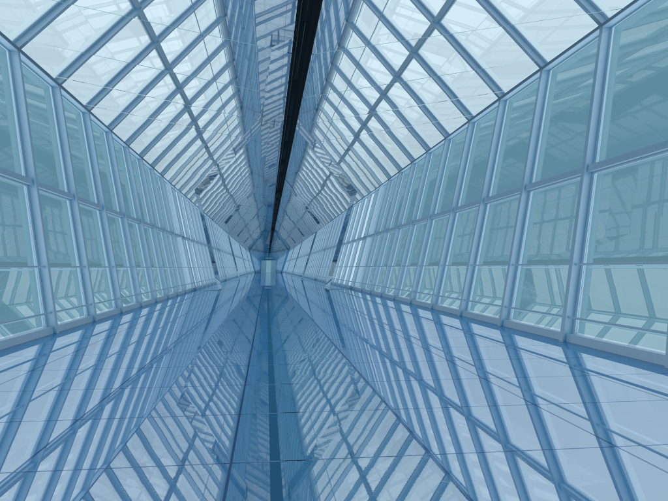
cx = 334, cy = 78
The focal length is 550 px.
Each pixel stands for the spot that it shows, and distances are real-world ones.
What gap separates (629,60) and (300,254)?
1506 inches

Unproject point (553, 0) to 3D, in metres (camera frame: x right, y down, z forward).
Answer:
(2.84, -1.01, 7.14)

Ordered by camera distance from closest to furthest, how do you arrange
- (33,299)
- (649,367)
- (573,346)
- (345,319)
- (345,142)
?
(649,367)
(573,346)
(345,319)
(345,142)
(33,299)

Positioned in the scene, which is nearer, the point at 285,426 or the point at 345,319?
the point at 285,426

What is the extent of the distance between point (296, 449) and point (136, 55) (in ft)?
22.0

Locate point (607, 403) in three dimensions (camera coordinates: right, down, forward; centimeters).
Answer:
(190, 227, 385)

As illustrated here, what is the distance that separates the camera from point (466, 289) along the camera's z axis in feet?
36.0

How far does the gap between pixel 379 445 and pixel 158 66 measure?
22.9 ft

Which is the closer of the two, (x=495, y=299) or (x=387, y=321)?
(x=387, y=321)

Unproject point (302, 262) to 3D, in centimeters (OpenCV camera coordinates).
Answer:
(-348, 2028, 6080)

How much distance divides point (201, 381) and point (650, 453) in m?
3.34

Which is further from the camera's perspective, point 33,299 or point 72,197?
point 33,299

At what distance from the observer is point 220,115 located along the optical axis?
1109 cm

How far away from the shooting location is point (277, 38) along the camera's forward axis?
6825 millimetres

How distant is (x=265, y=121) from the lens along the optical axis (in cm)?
1090

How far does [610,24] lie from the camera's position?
852cm

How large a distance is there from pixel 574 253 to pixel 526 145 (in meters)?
30.0

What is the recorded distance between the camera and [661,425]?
10.9ft

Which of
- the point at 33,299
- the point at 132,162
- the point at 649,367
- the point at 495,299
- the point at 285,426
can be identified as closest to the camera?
the point at 285,426

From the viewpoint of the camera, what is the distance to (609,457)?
9.07ft

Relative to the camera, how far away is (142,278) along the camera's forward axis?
25.3 m

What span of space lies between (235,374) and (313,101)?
16.7 feet

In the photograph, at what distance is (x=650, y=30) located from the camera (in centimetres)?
4631
